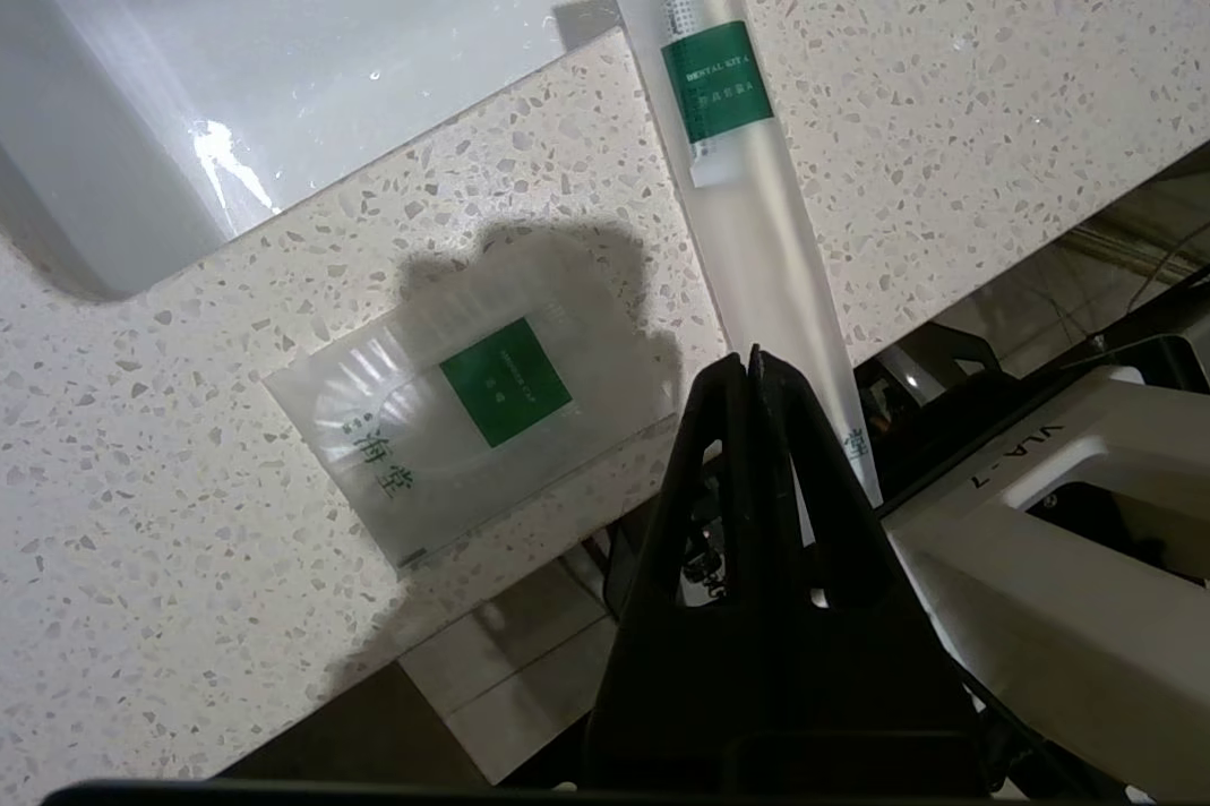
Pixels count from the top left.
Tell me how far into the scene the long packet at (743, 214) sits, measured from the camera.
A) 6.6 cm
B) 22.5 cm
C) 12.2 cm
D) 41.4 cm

B) 22.5 cm

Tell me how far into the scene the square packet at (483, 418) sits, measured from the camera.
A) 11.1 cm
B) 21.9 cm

B) 21.9 cm

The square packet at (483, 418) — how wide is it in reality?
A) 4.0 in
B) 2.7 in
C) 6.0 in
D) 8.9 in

B) 2.7 in

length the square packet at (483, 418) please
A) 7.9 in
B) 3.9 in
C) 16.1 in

B) 3.9 in

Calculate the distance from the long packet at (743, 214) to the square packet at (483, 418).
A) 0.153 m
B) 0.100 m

B) 0.100 m

